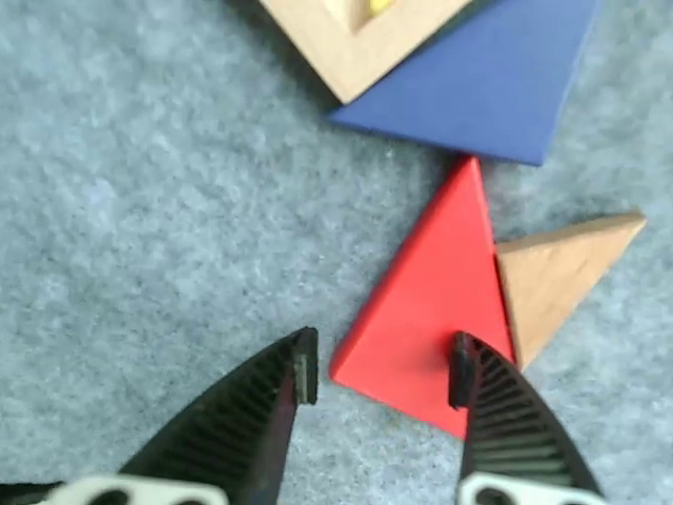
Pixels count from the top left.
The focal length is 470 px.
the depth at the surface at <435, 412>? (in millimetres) 146 mm
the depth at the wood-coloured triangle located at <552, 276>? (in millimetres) 121 mm
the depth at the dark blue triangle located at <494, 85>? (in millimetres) 102 mm
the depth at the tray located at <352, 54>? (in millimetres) 100 mm
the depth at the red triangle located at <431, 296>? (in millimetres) 127 mm
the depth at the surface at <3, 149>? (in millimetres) 120 mm
